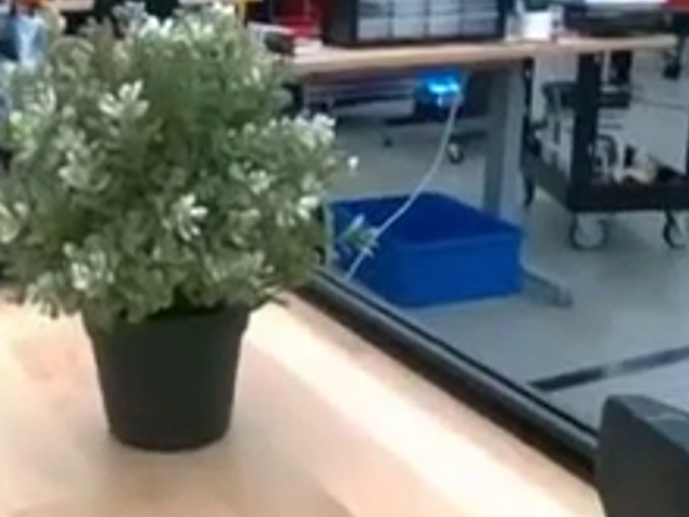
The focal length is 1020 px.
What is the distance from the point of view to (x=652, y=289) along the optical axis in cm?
317.1

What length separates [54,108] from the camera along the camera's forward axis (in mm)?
429

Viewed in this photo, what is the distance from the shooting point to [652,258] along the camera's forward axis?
3.460 metres

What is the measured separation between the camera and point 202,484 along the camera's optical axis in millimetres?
477

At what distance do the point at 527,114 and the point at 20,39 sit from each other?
197.2 centimetres

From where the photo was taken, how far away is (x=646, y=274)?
10.904 ft

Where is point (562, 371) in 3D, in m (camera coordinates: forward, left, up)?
(2.614, -0.521, -0.279)

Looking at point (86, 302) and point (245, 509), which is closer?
point (86, 302)

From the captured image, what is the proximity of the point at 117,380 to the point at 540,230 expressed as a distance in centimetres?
335.0

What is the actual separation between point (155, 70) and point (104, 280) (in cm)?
9.5

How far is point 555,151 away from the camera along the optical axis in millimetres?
3665

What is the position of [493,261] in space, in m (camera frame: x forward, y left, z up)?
(3.046, -0.414, -0.010)

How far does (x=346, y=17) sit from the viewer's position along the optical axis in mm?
2747

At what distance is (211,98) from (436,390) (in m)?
0.232

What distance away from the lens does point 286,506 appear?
463mm

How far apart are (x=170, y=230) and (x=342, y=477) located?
0.155m

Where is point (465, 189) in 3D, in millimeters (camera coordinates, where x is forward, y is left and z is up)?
(3705, -407, 243)

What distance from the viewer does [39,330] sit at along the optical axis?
0.647 meters

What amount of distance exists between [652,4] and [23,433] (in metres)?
2.891
